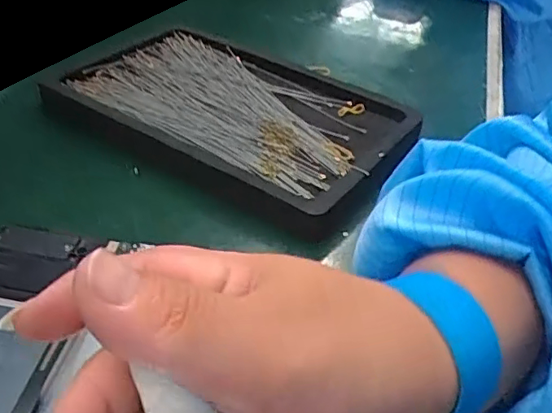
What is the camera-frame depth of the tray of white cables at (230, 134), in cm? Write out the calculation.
Opposite edges: (42, 81), (357, 211)
Actual size across the view ≈ 24.8 cm
Apparent size = √((357 - 42)² + (211 - 81)²) = 341 px
Focal length ≈ 570 px
Depth = focal length × actual size / apparent size = 570 × 24.8 / 341 = 41.5 cm
